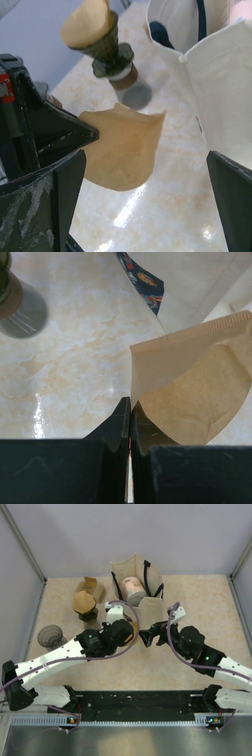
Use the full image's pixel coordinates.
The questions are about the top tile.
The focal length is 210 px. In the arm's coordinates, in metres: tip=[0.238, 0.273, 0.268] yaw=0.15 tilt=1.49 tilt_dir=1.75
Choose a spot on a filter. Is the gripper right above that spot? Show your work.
Filter: pixel (123, 147)
Where the gripper would land: (198, 220)
Gap right in the picture ≈ -0.049 m
Gap up in the picture ≈ 0.047 m
Picture right, in the arm's axes = (cos(yaw), sin(yaw)) = (cos(0.15), sin(0.15)) = (0.989, 0.149)
Picture up, in the arm's axes = (-sin(yaw), cos(yaw)) = (-0.149, 0.989)
Move = gap right × picture right + gap up × picture up = -0.049 × (0.989, 0.149) + 0.047 × (-0.149, 0.989) = (-0.055, 0.039) m
Target = tip + move = (0.238, 0.273) + (-0.055, 0.039) = (0.183, 0.312) m
Distance to move = √((-0.055)² + 0.039²) = 0.067 m
Lined up (within 0.02 m)? 0.067 ≥ 0.02, so no
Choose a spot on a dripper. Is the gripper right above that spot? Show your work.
Dripper: pixel (107, 44)
Where the gripper would land: (198, 220)
Gap right in the picture ≈ -0.092 m
Gap up in the picture ≈ 0.254 m
Picture right, in the arm's axes = (cos(yaw), sin(yaw)) = (cos(0.15), sin(0.15)) = (0.989, 0.149)
Picture up, in the arm's axes = (-sin(yaw), cos(yaw)) = (-0.149, 0.989)
Move = gap right × picture right + gap up × picture up = -0.092 × (0.989, 0.149) + 0.254 × (-0.149, 0.989) = (-0.129, 0.237) m
Target = tip + move = (0.238, 0.273) + (-0.129, 0.237) = (0.109, 0.510) m
Distance to move = √((-0.129)² + 0.237²) = 0.270 m
Lined up (within 0.02 m)? 0.270 ≥ 0.02, so no
